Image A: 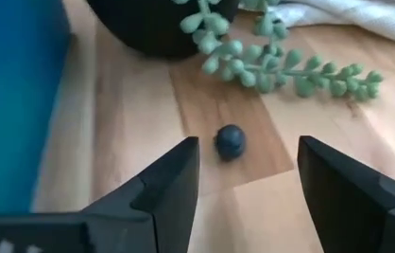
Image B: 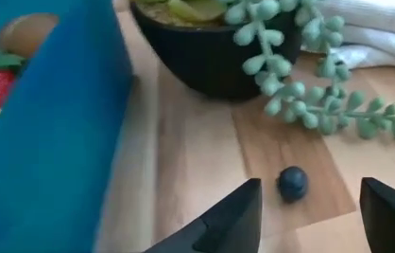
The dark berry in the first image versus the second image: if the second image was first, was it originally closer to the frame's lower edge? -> Yes
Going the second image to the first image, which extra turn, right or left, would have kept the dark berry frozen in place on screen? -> Left
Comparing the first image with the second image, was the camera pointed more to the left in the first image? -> No
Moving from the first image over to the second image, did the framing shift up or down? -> Up
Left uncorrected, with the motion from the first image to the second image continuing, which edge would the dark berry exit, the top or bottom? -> Bottom
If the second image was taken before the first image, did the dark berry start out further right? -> Yes
